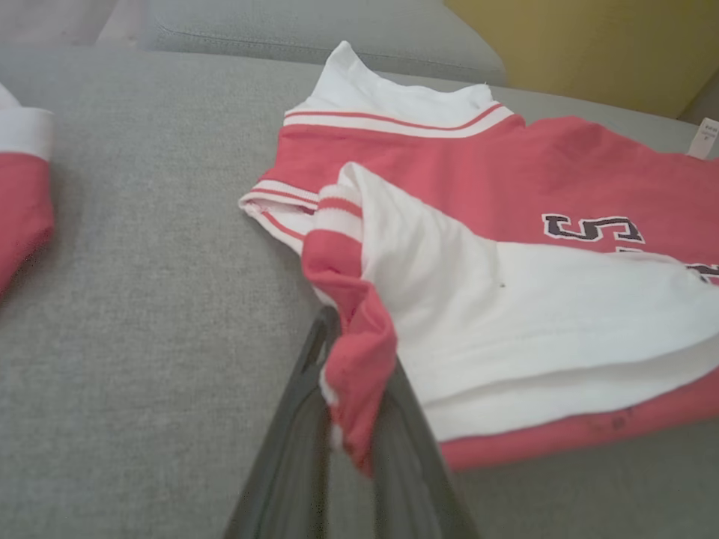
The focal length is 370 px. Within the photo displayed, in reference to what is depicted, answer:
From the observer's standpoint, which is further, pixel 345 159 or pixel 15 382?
pixel 345 159

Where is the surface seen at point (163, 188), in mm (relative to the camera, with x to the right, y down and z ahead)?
(-93, -39, 171)

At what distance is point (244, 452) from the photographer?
0.359 feet

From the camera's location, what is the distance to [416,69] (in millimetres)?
527

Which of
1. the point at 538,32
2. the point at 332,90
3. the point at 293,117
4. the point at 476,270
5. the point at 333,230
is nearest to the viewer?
the point at 333,230

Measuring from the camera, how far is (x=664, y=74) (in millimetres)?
581

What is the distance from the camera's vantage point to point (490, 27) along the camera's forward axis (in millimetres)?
699

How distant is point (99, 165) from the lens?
173mm

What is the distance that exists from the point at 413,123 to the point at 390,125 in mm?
19

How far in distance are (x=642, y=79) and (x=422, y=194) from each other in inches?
24.37

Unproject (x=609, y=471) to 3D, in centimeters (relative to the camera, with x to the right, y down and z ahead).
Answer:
(9.3, 7.5, 13.2)

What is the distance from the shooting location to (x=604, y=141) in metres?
0.27

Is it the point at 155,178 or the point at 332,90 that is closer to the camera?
the point at 155,178

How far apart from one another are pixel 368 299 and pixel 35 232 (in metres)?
0.13

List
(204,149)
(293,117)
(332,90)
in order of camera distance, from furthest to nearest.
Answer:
(332,90) → (293,117) → (204,149)

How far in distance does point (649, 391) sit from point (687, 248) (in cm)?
14.5

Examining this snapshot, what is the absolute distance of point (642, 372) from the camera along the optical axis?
0.11 meters

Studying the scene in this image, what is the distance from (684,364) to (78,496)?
184mm

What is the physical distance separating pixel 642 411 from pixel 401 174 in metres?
0.15

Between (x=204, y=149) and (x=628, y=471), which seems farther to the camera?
(x=204, y=149)

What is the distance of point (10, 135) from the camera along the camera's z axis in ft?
0.43

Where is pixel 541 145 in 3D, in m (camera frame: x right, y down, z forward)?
(0.119, -0.081, 0.244)

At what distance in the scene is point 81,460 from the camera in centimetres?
9.8
